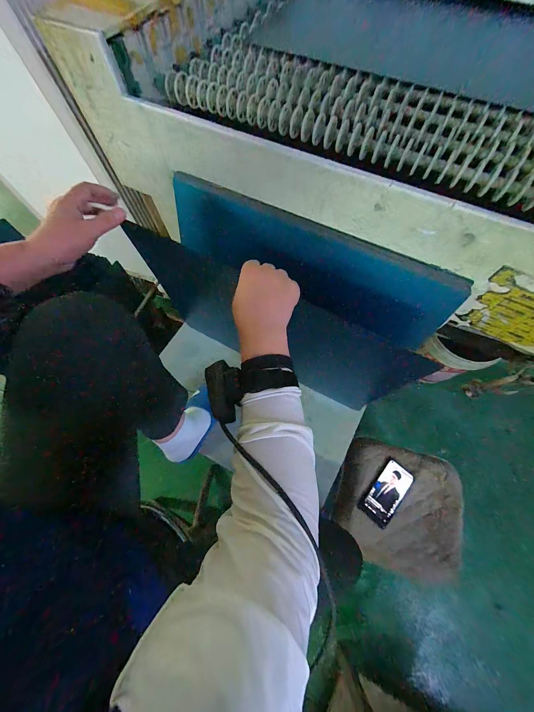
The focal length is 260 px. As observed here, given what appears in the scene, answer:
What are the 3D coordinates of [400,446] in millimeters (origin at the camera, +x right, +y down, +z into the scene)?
(381, 260, 744)

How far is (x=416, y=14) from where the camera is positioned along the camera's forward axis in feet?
1.769

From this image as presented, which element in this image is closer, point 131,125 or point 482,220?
point 482,220

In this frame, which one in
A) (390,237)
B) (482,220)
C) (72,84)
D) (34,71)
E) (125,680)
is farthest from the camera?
(34,71)

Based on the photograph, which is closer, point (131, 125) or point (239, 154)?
point (239, 154)

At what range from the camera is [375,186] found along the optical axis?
0.350 m

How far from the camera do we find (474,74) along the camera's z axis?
55.4 centimetres

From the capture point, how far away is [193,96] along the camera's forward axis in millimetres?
460

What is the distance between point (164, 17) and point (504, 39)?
25.20 inches

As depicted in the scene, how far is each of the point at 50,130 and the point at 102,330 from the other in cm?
85.7

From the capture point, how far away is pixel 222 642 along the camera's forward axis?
0.144m

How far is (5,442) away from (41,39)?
0.899 metres

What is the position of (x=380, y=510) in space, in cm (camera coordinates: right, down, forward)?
(29.9, 40.7, 68.6)

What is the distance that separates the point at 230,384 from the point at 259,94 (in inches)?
19.05

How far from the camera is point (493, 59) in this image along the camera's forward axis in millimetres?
530

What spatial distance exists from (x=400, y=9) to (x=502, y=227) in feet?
1.992

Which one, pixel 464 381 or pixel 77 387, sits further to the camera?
pixel 464 381

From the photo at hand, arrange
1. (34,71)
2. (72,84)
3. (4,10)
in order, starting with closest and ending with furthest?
(72,84) < (4,10) < (34,71)

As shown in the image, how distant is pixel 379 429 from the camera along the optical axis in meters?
0.755

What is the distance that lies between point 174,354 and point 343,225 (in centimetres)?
58.2

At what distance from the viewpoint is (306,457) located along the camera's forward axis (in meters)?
0.263

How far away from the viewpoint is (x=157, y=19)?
1.438 ft

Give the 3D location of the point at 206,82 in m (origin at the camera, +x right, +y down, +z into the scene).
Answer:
(-0.103, -0.466, 0.443)
